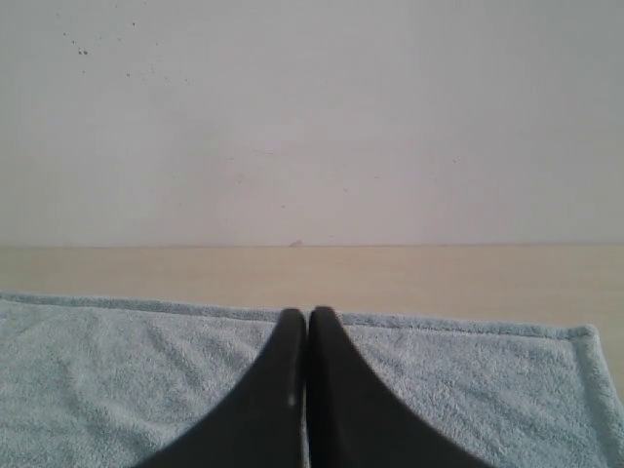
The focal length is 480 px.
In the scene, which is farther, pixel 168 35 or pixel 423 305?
pixel 168 35

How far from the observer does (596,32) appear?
52.4 cm

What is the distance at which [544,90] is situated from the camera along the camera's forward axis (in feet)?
1.84

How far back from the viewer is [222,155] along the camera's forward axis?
69.7 centimetres

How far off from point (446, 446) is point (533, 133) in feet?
1.95

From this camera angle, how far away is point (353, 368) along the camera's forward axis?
88 millimetres

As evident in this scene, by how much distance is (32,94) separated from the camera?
2.357 ft

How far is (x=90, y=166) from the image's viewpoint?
0.76 m

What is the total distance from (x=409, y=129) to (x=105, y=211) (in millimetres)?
506

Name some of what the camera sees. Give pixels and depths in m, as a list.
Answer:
- towel (469,389): 0.416 m

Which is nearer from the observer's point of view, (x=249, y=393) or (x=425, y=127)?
(x=249, y=393)

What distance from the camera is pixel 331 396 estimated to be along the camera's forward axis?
0.08m

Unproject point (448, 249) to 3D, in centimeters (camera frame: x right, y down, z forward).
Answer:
(19.1, 4.6, 66.8)

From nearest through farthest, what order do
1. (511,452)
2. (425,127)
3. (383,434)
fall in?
(383,434), (511,452), (425,127)

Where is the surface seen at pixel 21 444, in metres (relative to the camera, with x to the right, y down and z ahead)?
(-0.251, 0.198, 0.419)

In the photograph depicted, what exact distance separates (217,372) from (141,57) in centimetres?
43.2

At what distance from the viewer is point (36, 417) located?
0.45m

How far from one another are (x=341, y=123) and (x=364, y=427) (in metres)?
0.59
